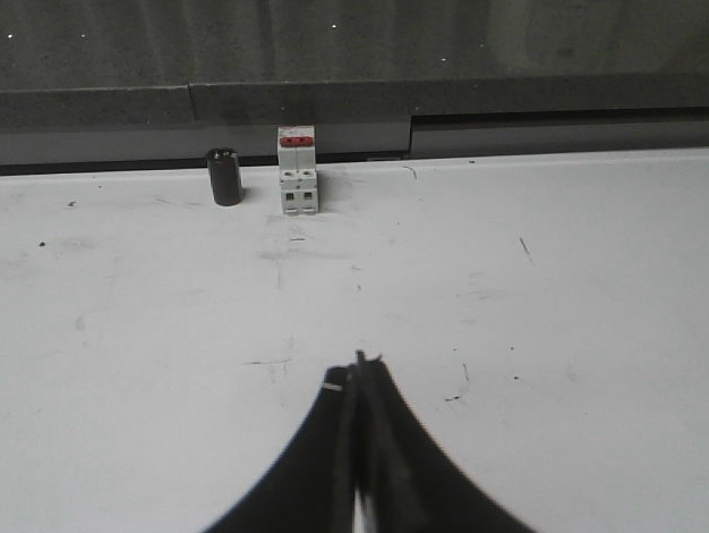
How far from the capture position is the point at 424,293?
0.466 m

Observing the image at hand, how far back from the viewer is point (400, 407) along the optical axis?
9.4 centimetres

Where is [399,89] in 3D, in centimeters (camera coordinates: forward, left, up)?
(55.9, -4.5, 17.8)

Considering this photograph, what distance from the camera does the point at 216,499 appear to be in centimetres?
33.4

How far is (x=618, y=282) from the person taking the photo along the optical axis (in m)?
0.476

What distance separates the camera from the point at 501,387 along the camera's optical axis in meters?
0.395

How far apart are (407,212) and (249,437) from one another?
27.6cm

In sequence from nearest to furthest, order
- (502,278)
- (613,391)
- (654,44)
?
(613,391) < (502,278) < (654,44)

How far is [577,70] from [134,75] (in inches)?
17.64

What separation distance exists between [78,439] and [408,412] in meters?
0.342

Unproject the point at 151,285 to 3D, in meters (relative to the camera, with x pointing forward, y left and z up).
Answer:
(0.473, 0.172, -0.016)

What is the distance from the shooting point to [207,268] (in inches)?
19.26

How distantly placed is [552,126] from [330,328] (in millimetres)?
359

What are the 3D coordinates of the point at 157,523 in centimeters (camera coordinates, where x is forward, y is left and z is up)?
(32.4, 11.2, -14.6)

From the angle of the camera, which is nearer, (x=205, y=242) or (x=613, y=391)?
(x=613, y=391)

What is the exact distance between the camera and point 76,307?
453mm

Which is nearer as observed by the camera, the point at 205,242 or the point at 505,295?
the point at 505,295

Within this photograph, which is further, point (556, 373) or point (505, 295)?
point (505, 295)

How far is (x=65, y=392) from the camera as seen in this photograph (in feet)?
1.282

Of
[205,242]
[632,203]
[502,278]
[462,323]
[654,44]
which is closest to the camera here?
[462,323]

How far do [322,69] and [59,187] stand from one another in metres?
0.300

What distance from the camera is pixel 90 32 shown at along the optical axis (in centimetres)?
65.3

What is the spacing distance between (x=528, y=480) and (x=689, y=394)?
5.52 inches
